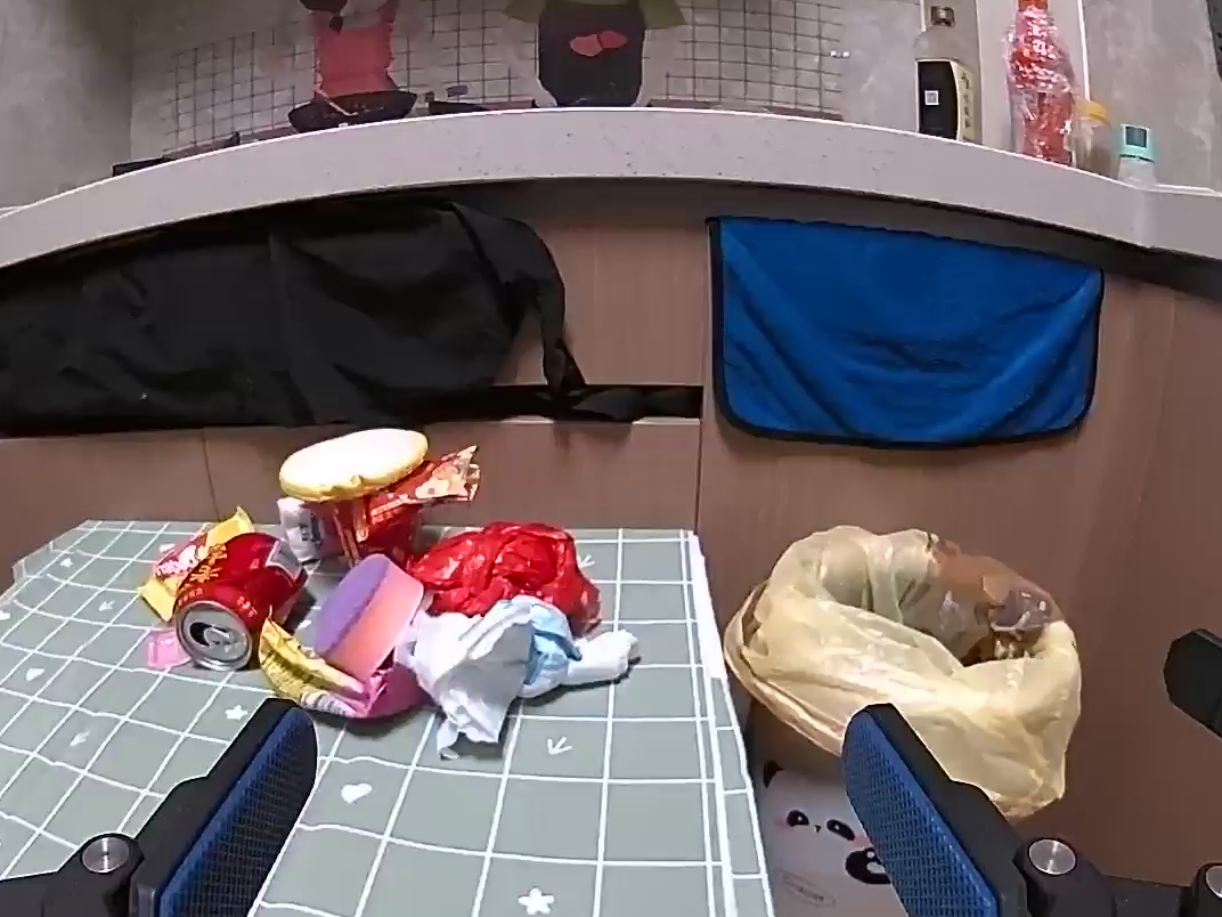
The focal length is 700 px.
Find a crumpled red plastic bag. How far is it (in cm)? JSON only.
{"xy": [511, 570], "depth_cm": 42.1}
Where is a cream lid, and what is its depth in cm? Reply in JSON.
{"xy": [352, 467], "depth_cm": 45.3}
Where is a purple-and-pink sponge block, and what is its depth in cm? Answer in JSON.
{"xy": [367, 619], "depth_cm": 35.4}
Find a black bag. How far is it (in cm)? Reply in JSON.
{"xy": [259, 333], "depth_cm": 51.8}
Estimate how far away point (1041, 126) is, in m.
0.61
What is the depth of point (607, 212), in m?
0.49
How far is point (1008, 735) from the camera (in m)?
0.34
